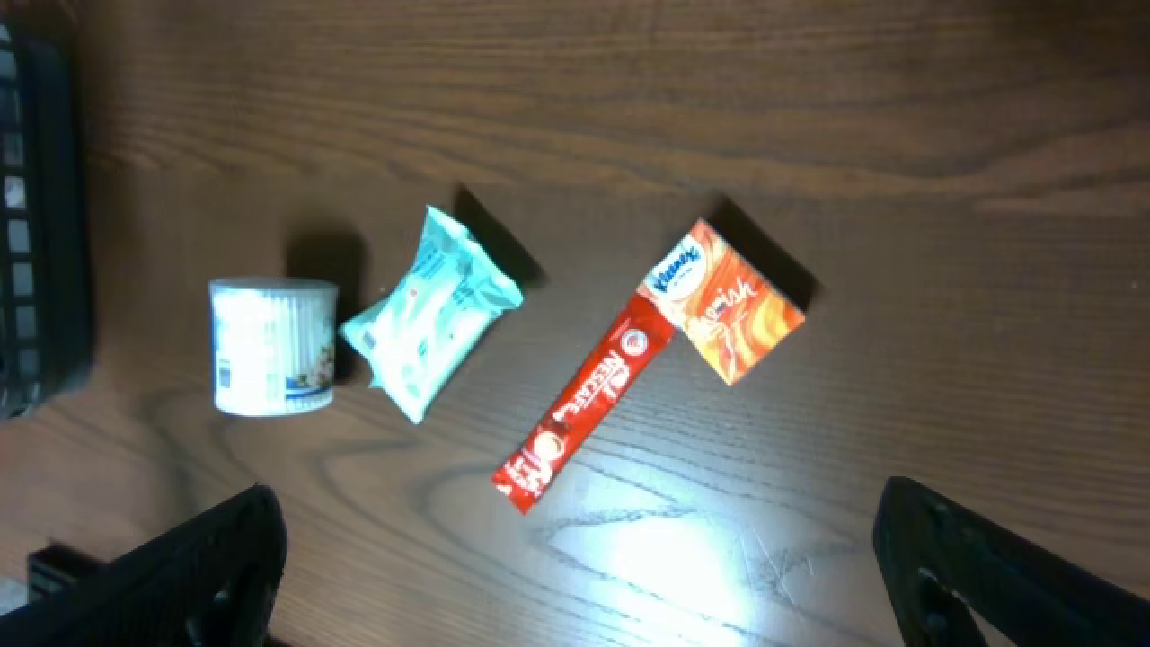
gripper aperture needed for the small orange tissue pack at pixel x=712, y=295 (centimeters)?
Around 5 centimeters across.
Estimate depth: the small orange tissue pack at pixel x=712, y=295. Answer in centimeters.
The depth is 29 centimeters.
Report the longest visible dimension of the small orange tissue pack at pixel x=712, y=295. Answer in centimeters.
Somewhere around 7 centimeters.
